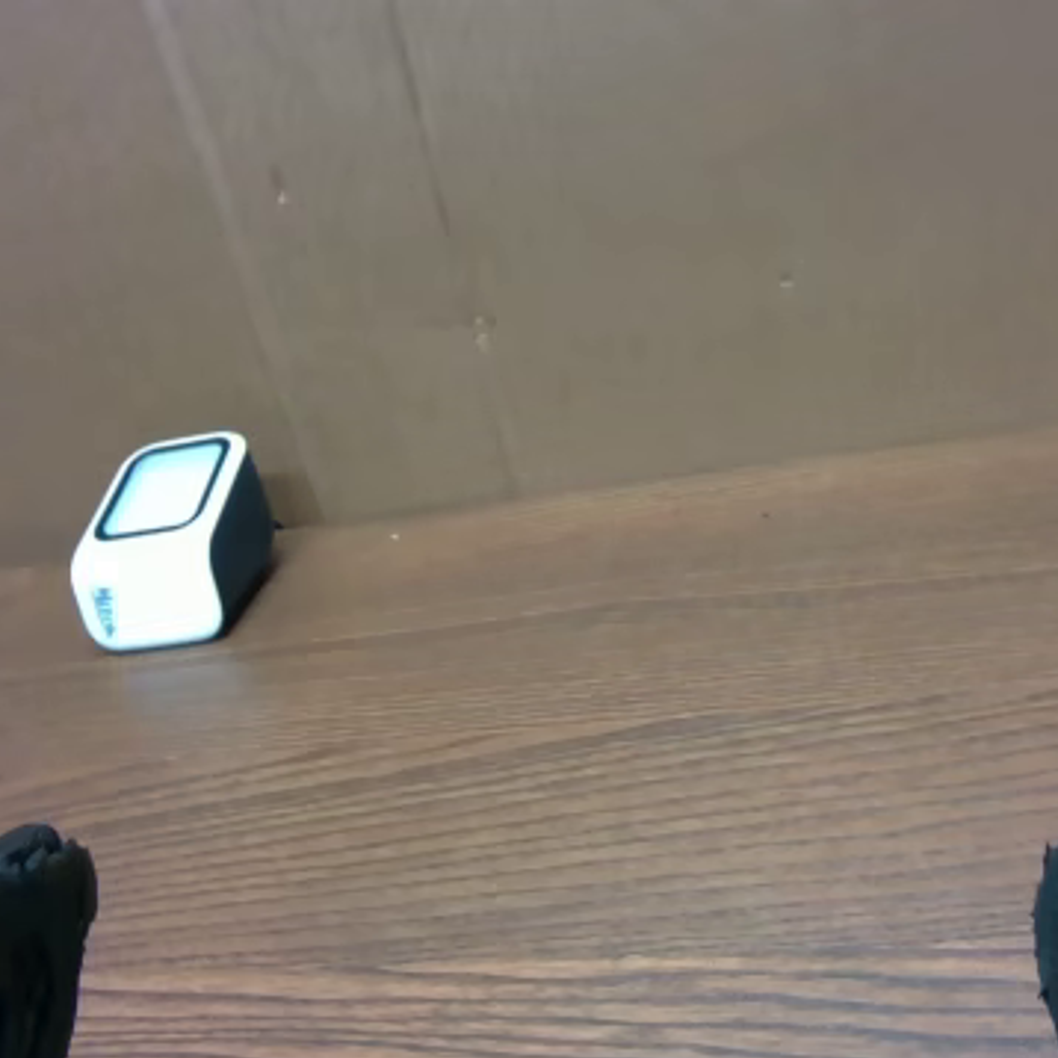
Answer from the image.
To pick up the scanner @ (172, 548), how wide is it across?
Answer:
about 4.9in
